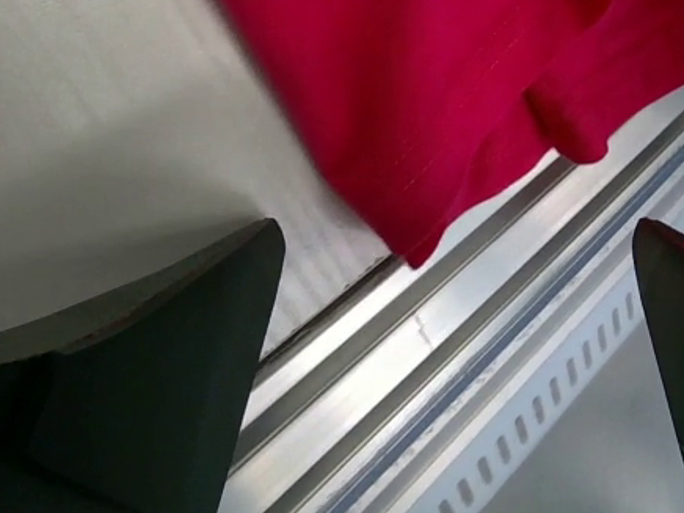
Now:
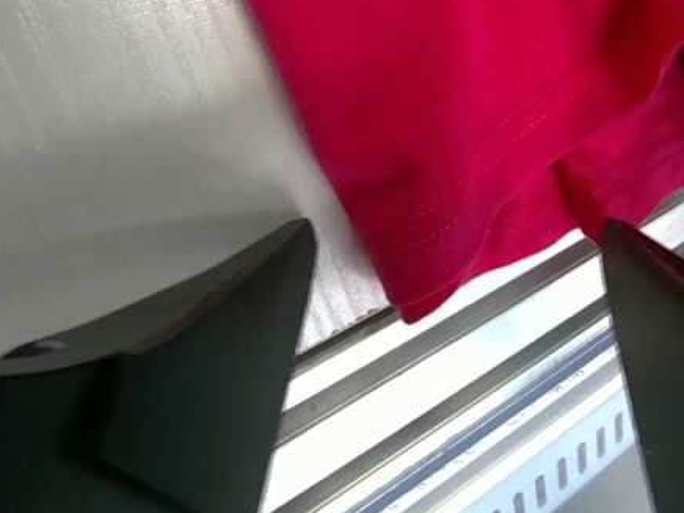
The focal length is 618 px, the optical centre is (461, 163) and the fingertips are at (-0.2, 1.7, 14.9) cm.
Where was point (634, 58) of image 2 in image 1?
out of view
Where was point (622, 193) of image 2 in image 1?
[589, 110]
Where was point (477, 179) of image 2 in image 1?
[454, 117]
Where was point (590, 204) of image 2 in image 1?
[562, 124]
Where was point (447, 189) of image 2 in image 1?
[423, 132]
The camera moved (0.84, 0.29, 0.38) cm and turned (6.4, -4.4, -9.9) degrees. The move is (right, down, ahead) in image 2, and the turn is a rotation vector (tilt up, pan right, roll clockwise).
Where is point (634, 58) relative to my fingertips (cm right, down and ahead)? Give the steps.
Same point in image 1: out of view, so can't triangulate
Depth ≈ 17.5 cm
Right of the camera = (x - centre x) × depth / focal length = (634 - 461) × 17.5 / 618 = 4.9 cm
Down from the camera = (y - centre y) × depth / focal length = (58 - 163) × 17.5 / 618 = -3.0 cm
Offset = (right, down, depth) - fingertips = (4.9, -3.0, 17.5) - (-0.2, 1.7, 14.9) = (5.1, -4.7, 2.6) cm
Between the fingers? no
